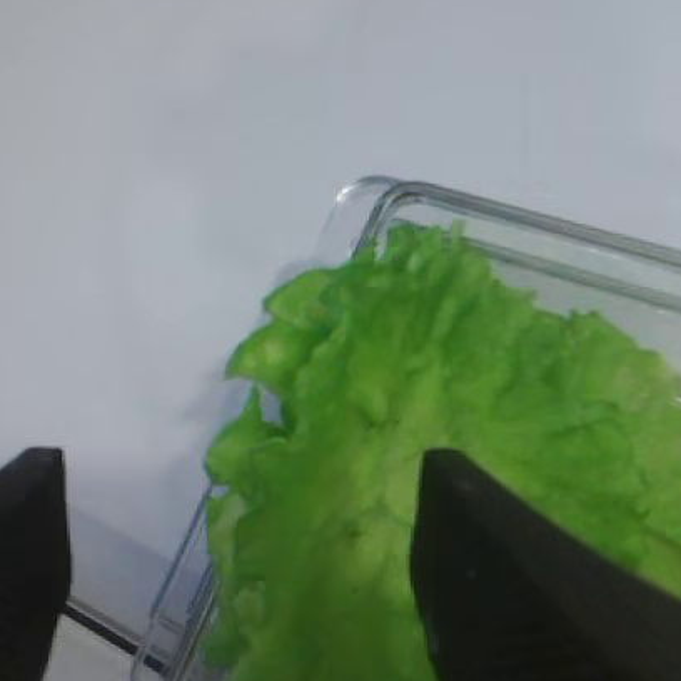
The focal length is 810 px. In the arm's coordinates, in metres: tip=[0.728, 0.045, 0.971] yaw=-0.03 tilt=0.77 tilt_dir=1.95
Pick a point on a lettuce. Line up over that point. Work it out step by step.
Lettuce: at (393, 354)
Spot straight below the gripper: (322, 533)
Error right in the picture ~ 0.015 m
Error up in the picture ~ 0.037 m
Picture right, in the arm's axes = (cos(yaw), sin(yaw)) = (cos(-0.03), sin(-0.03)) = (1.000, -0.030)
Picture up, in the arm's axes = (-sin(yaw), cos(yaw)) = (0.030, 1.000)
Move = error right * picture right + error up * picture up = 0.015 * (1.000, -0.030) + 0.037 * (0.030, 1.000) = (0.016, 0.037) m
Target = tip + move = (0.728, 0.045) + (0.016, 0.037) = (0.744, 0.082) m
Length of the move = sqrt(0.016**2 + 0.037**2) = 0.040 m
Lined up already (within 0.02 m)? 0.040 >= 0.02, so no
